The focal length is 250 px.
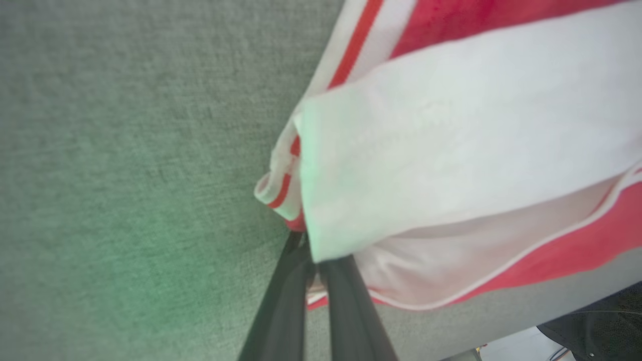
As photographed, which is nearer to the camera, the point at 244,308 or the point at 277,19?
the point at 277,19

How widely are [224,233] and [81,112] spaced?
0.054 metres

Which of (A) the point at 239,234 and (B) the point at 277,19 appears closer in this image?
(B) the point at 277,19

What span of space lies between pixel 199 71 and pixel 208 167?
1.12 inches

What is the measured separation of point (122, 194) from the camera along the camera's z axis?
0.241ft

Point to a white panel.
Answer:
[451, 126]

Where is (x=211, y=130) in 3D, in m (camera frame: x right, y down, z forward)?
(-0.032, -0.013, 0.074)

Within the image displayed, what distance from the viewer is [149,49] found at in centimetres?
6.1

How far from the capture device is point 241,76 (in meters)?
0.070

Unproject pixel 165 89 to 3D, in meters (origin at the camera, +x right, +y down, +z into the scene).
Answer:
(-0.041, -0.023, 0.065)

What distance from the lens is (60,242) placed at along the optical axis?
7.5 centimetres

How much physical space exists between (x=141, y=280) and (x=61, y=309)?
31 millimetres

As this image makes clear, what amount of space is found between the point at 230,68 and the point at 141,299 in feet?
0.296

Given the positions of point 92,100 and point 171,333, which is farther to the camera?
point 171,333

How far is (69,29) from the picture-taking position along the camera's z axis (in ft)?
0.184

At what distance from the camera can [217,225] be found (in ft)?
0.285

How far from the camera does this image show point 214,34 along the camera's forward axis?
0.206 feet

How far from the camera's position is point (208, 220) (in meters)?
0.085
